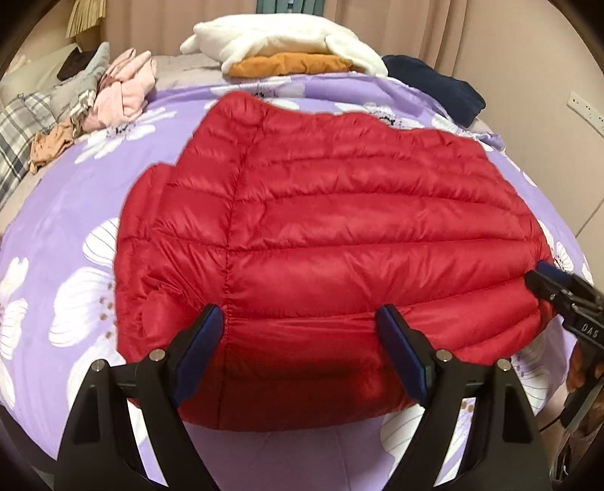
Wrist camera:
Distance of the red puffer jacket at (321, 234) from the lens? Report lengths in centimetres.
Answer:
12.4 centimetres
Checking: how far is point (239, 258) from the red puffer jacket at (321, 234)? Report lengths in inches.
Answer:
1.8 inches
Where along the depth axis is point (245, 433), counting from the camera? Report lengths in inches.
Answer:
3.8 inches
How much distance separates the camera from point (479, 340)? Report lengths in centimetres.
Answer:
10.6 centimetres
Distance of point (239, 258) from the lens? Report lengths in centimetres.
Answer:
11.8 centimetres
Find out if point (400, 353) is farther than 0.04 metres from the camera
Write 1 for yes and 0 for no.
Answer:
1
